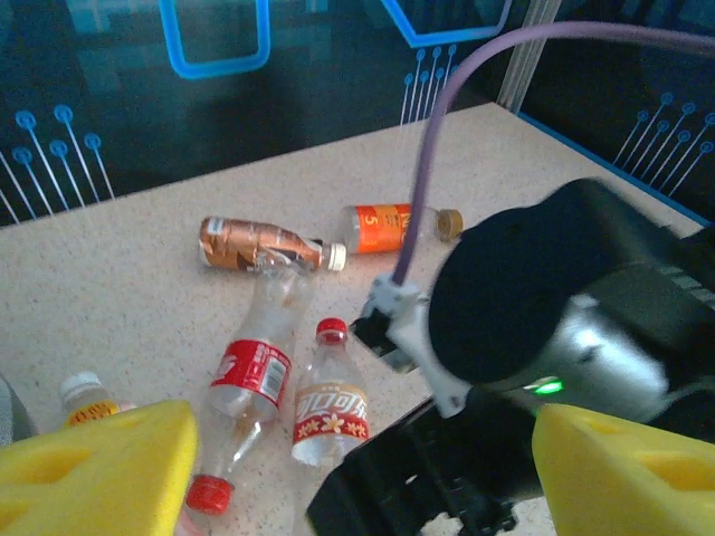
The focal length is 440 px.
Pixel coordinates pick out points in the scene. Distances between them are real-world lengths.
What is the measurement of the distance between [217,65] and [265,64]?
6.7 cm

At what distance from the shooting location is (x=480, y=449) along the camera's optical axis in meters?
0.197

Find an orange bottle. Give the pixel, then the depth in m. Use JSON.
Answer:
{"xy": [391, 227], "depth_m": 0.517}

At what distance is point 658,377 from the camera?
0.126m

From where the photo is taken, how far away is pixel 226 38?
53.8 centimetres

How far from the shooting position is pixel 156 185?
0.608 m

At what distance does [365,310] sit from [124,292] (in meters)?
0.355

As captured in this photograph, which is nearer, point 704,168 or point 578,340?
point 578,340

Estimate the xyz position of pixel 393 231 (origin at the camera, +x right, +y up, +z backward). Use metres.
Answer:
(0.043, 0.042, -0.519)

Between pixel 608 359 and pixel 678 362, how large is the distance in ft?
0.104

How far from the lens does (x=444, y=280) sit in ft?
0.499

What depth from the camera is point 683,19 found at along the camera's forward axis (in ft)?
2.123

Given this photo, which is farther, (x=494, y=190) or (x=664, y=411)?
(x=494, y=190)

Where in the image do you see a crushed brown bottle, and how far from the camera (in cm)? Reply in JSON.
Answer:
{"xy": [251, 241], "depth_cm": 47.8}

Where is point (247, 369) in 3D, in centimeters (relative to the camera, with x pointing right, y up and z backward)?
(-9.1, -8.4, -35.8)

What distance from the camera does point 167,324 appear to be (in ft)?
1.486

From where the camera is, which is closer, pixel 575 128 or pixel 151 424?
pixel 151 424

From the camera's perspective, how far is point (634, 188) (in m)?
0.741

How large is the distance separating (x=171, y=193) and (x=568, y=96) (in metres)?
0.739
